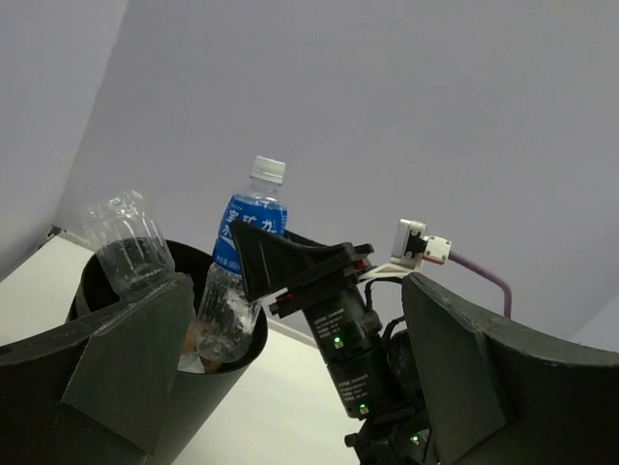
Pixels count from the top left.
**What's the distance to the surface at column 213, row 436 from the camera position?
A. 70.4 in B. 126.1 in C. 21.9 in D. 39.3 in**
C. 21.9 in

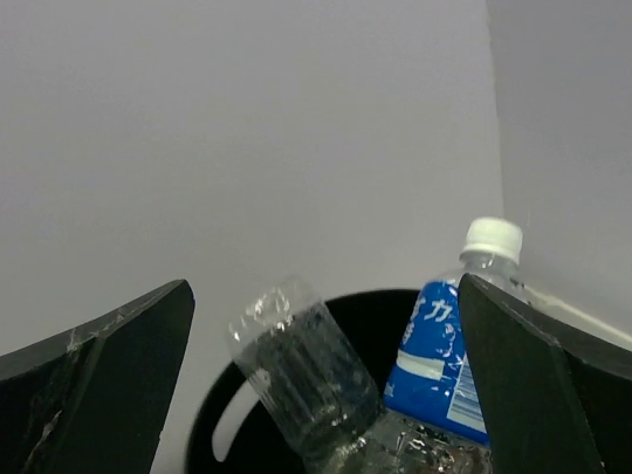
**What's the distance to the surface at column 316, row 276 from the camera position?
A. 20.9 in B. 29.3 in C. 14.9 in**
A. 20.9 in

